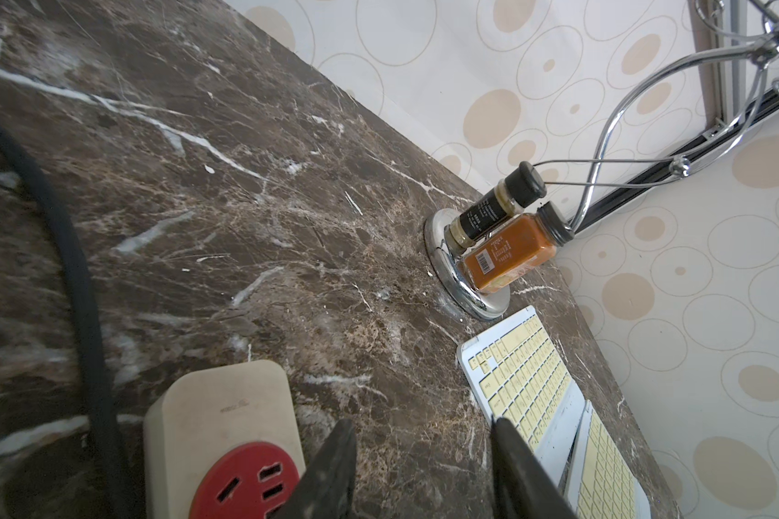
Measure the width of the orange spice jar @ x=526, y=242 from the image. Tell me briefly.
Around 5cm across.
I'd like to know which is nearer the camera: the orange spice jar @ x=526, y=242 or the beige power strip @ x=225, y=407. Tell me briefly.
Should be the beige power strip.
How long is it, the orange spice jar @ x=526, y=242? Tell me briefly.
Roughly 11cm.
